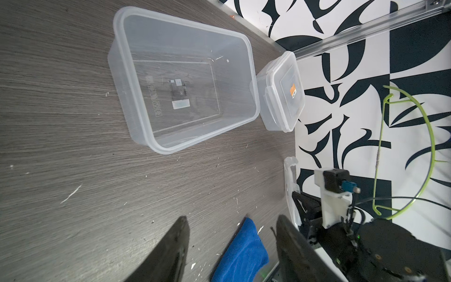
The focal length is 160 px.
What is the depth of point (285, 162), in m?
0.585
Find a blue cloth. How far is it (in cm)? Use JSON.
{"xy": [245, 257], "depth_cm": 40.1}
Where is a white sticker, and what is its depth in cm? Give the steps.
Location: (179, 104)
Opposite edges: (172, 105), (189, 102)
Span in the image = √((189 - 172)² + (105 - 102)²) = 17 px
Actual span ≈ 3.2 cm
Distance from the camera = focal length × actual span / span in the image = 160 × 3.2 / 17 = 30.1 cm
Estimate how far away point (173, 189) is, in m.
0.284
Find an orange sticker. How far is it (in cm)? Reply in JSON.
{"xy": [293, 87], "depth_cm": 46.3}
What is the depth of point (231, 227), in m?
0.387
